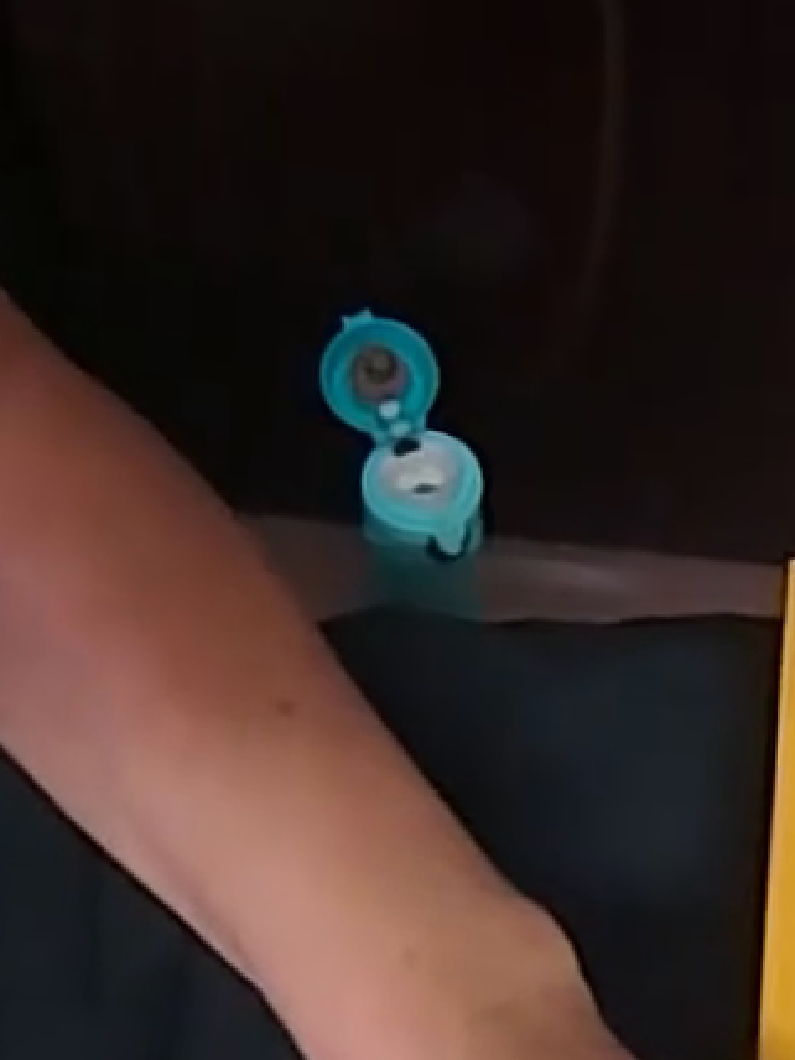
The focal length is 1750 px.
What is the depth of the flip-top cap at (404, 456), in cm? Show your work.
Opposite edges: (361, 311), (444, 561)
Physical span ≈ 13.5 cm
Span in pixels = sqrt((444 - 361)^2 + (561 - 311)^2) = 263 px
Distance = focal length * physical span / span in pixels = 1750 * 13.5 / 263 = 89.8 cm
